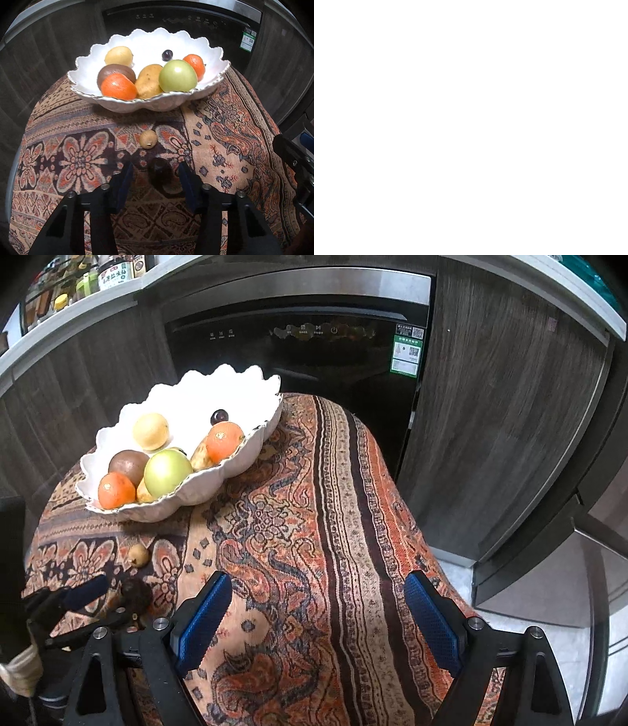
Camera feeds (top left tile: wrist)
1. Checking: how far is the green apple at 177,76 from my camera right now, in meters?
Roughly 0.121 m.
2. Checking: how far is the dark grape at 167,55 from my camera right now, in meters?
Roughly 0.226 m.
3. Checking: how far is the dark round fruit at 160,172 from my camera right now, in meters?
Roughly 0.116 m.
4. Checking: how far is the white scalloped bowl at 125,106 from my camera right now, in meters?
Roughly 0.118 m.
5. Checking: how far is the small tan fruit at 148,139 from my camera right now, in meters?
Roughly 0.136 m.
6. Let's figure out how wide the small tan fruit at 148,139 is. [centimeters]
Roughly 2.2 cm.
